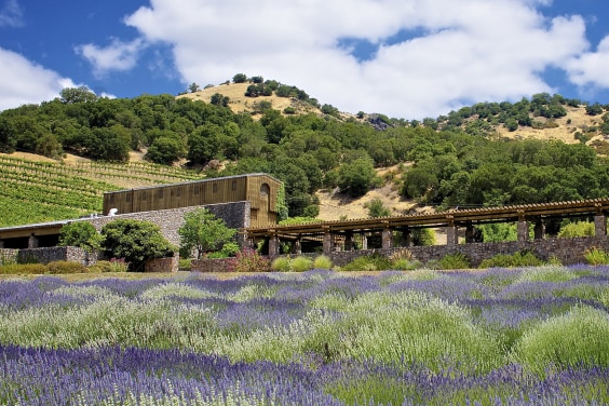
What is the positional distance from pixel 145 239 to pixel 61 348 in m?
23.3

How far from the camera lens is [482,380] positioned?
120 inches

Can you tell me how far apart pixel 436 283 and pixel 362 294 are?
218cm

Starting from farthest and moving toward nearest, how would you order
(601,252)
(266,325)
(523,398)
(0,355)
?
(601,252) > (266,325) > (0,355) > (523,398)

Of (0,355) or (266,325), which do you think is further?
(266,325)

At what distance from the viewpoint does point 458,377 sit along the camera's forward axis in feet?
10.6

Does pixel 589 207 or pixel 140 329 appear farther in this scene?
pixel 589 207

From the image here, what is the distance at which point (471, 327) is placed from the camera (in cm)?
458

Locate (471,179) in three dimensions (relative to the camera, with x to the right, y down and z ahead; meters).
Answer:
(16.22, -2.23, 54.76)

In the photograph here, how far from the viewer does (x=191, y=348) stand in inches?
203

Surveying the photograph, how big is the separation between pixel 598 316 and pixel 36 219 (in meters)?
53.1

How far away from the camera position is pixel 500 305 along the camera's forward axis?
6413mm

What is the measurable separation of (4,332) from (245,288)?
15.9 ft

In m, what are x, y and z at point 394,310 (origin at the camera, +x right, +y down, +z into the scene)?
(0.85, 0.99, 5.36)

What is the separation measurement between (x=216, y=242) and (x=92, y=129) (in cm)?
5404

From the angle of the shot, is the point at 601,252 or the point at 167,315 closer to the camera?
the point at 167,315

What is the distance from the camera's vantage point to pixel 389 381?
3.05 metres

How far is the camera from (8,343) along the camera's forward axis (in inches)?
217

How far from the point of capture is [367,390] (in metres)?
2.97

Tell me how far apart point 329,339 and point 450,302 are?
2290mm

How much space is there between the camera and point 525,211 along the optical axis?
73.1ft

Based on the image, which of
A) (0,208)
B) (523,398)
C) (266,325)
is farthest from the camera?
(0,208)

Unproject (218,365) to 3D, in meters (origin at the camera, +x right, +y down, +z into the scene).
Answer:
(-0.51, 0.99, 3.67)
